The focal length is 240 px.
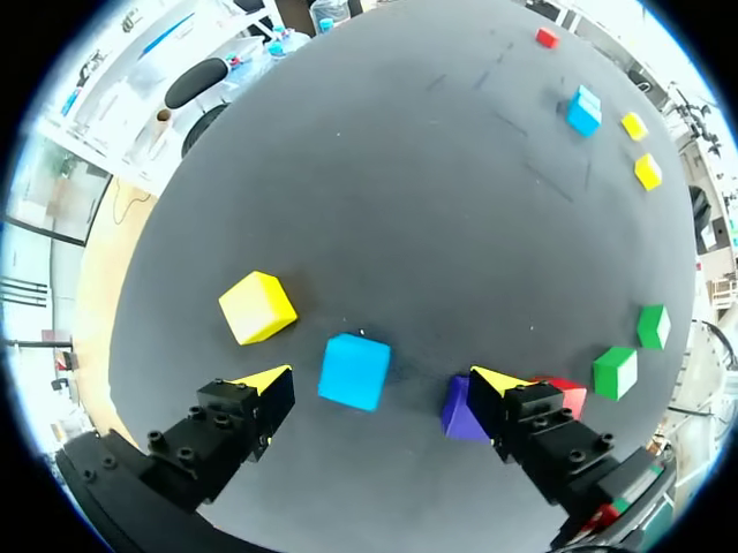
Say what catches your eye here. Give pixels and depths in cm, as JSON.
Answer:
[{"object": "stray blue cube", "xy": [354, 371], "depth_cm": 10.8}]

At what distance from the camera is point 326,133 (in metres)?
0.156

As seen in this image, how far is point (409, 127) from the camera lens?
153 millimetres

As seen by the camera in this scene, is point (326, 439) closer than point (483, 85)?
Yes

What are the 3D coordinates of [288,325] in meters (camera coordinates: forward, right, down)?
(0.141, -0.056, 0.027)

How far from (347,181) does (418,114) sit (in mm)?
82

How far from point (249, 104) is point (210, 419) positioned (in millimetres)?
259

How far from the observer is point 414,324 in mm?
137

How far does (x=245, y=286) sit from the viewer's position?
0.376 feet

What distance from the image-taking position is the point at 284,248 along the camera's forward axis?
0.479 feet

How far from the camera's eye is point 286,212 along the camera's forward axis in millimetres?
149

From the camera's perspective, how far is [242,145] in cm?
15.9

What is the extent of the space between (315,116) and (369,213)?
0.103m

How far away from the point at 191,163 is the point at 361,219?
0.189 meters

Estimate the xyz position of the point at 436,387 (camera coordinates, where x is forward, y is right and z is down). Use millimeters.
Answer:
(131, 33, 63)

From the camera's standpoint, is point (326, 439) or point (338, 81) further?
point (338, 81)

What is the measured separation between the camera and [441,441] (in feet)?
0.415

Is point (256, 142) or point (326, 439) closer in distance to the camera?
point (326, 439)
